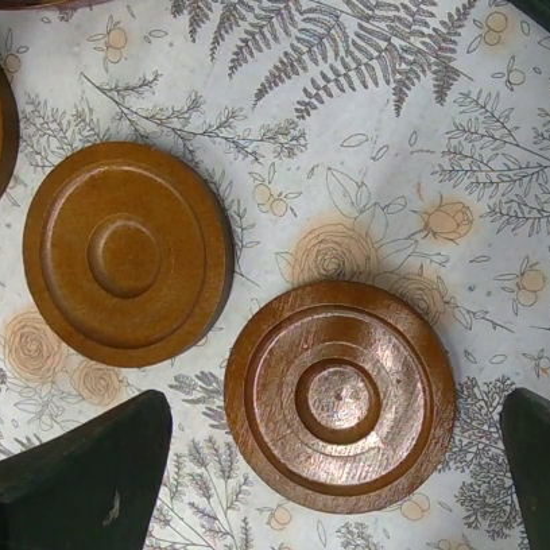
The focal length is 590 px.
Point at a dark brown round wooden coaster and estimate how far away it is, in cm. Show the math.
Location: (128, 250)
Endpoints: (128, 143), (128, 365)
Size in pixels = 365 − 143 = 222 px
Real size ≈ 10.7 cm
Depth = focal length × real size / size in pixels = 590 × 10.7 / 222 = 28.4 cm
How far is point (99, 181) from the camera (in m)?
0.280
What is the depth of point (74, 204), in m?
0.285
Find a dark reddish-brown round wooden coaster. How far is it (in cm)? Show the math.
Location: (339, 370)
Endpoints: (340, 282), (340, 512)
Size in pixels = 512 − 282 = 230 px
Real size ≈ 10.9 cm
Depth = focal length × real size / size in pixels = 590 × 10.9 / 230 = 28.0 cm
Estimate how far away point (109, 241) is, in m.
0.288
